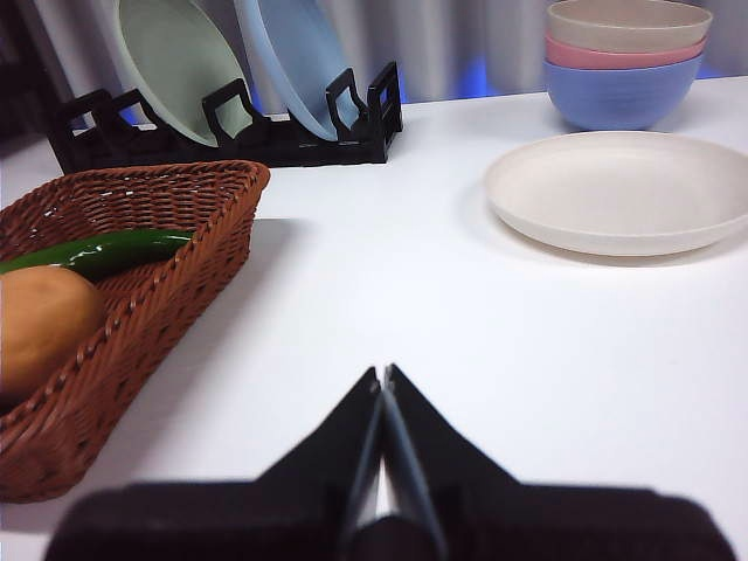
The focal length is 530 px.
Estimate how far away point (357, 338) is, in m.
0.326
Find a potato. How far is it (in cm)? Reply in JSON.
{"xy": [41, 329], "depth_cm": 26.3}
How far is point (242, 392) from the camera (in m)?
0.297
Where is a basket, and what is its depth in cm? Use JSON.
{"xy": [222, 240], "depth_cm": 34.4}
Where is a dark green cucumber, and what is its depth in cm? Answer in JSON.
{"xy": [99, 250], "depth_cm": 37.9}
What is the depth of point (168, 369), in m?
0.320
